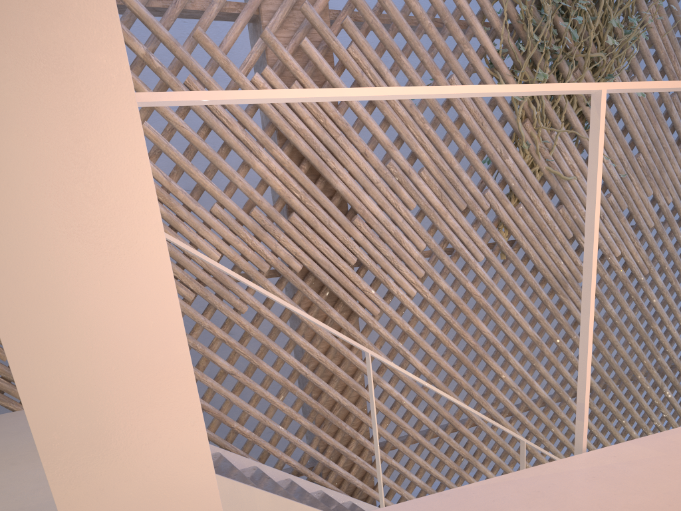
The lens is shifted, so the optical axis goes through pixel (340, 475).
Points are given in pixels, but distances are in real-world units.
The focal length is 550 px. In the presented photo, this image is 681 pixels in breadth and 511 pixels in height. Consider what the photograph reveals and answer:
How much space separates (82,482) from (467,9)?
2.31 meters

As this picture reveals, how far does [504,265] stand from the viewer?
241cm

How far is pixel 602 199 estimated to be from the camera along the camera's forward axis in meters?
2.49

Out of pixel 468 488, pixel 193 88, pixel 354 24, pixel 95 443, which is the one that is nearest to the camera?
pixel 95 443

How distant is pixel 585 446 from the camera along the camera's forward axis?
86 cm

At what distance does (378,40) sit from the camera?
320 cm

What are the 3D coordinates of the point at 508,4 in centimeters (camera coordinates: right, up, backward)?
(62, 173, -202)

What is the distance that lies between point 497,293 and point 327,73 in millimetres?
1063

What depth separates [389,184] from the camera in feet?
6.60

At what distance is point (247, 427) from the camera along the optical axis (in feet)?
11.9

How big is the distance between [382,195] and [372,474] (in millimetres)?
1073

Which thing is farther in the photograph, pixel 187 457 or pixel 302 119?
pixel 302 119

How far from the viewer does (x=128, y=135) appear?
442 millimetres

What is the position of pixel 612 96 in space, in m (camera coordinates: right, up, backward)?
(1.18, 1.64, -2.36)

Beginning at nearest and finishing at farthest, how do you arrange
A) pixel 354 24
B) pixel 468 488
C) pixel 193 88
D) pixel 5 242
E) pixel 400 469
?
pixel 5 242, pixel 468 488, pixel 193 88, pixel 354 24, pixel 400 469

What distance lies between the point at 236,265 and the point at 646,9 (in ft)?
6.91

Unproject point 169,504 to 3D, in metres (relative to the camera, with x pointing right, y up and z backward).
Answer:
(-0.17, -0.03, -0.55)

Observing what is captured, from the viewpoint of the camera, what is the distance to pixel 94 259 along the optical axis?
46 cm

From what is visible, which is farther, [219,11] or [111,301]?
[219,11]

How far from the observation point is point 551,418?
2841 millimetres

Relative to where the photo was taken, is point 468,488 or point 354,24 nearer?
point 468,488

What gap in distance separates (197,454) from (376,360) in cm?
340

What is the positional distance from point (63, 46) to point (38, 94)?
4 centimetres
